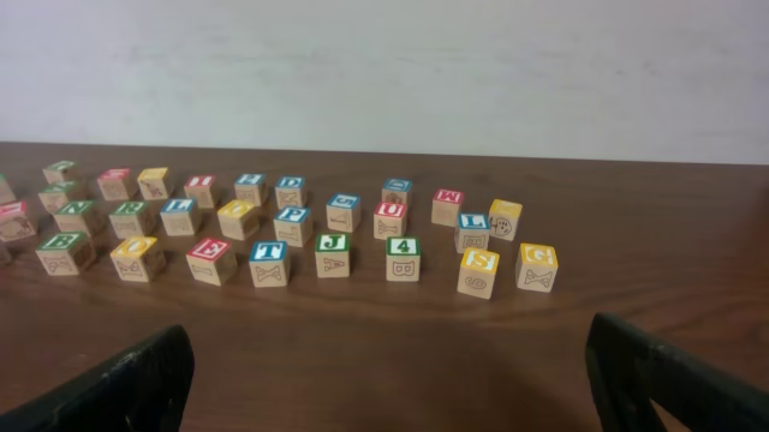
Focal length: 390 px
[request] How far into the scene is the yellow block at column 478, row 259, counting from the camera, in cm? Round it. Leave out the unit.
[reply] 34
[request] What would you say the width of the small wooden cube at column 537, row 262 is, in cm? Round it. Leave out the unit.
[reply] 3
